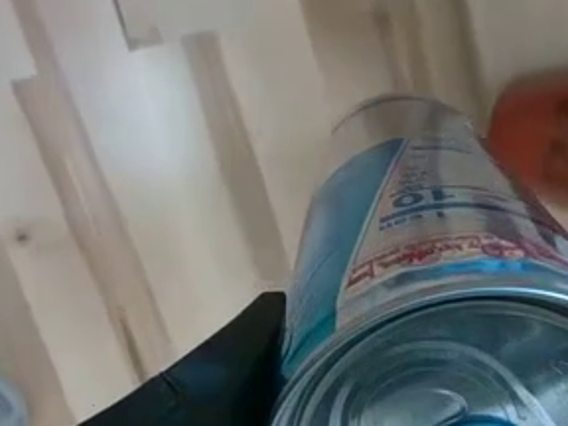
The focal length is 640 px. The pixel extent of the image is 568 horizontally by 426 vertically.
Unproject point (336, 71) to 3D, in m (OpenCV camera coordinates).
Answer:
(0.028, -0.074, 0.338)

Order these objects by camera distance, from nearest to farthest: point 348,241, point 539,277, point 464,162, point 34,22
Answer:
point 539,277
point 348,241
point 464,162
point 34,22

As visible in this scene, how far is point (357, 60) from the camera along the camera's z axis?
338 millimetres

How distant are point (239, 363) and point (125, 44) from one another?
0.928ft

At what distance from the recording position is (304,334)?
2.96 inches

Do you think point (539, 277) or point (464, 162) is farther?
point (464, 162)

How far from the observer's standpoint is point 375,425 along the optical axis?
7.3 centimetres

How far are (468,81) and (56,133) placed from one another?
21.2 centimetres

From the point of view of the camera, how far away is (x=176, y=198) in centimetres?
34.7

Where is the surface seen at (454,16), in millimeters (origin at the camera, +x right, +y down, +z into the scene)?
(91, -106, 335)

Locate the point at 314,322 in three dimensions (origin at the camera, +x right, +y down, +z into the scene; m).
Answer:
(0.004, 0.013, 0.076)

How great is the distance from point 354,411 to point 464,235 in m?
0.025

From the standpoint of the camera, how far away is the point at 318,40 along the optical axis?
1.103 ft

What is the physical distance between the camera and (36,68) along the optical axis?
337 mm

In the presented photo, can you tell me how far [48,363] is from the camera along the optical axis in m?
0.358

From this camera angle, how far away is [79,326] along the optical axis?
35.5 cm

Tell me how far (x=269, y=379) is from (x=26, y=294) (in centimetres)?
29.5

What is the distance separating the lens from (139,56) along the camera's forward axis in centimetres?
33.7

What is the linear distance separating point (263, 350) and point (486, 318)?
0.031 m

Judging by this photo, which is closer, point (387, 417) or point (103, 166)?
point (387, 417)

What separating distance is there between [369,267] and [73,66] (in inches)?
11.49

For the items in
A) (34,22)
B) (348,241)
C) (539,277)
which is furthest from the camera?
(34,22)
